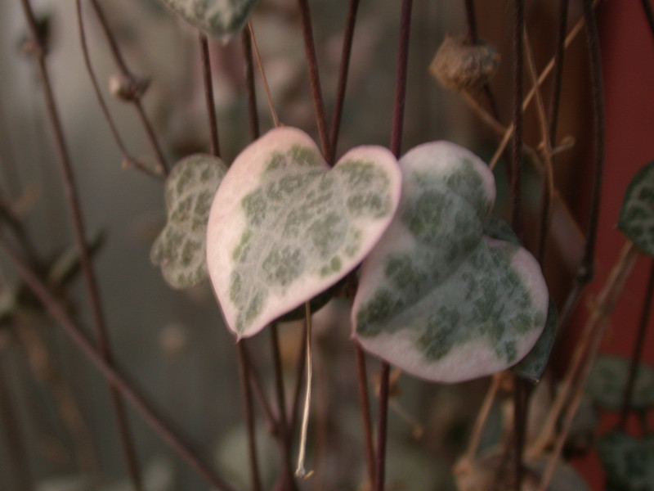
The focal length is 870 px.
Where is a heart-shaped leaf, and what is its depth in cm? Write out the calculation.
Position in the image: (447, 276)
Opposite edges: (436, 143), (457, 380)
Size in pixels = sqrt((457 - 436)^2 + (380 - 143)^2) = 238 px
Physical size: about 2.0 cm
Depth = focal length * physical size / size in pixels = 870 * 2.0 / 238 = 7.3 cm
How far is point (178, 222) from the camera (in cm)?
8.8
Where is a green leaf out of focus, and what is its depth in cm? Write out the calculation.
Position in the image: (188, 219)
Opposite edges: (175, 286), (201, 154)
Size in pixels = sqrt((201 - 175)^2 + (286 - 154)^2) = 135 px
Physical size: about 1.3 cm
Depth = focal length * physical size / size in pixels = 870 * 1.3 / 135 = 8.4 cm
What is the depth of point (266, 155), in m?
0.077
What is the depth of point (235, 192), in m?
0.077
